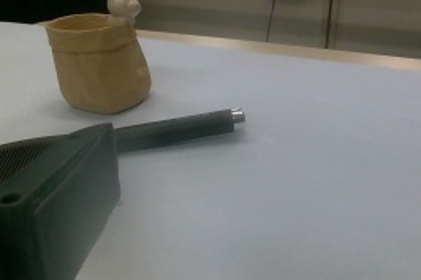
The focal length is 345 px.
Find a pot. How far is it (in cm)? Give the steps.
Pixel: (98, 62)
Endpoints: (54, 64), (138, 44)
Span in the image = sqrt((138 - 54)^2 + (64 - 44)^2) = 86 px
Real span ≈ 7.7 cm
Distance = focal length * real span / span in the image = 345 * 7.7 / 86 = 30.9 cm
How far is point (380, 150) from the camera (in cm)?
25.5
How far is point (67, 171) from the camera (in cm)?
6.9
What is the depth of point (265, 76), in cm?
38.3
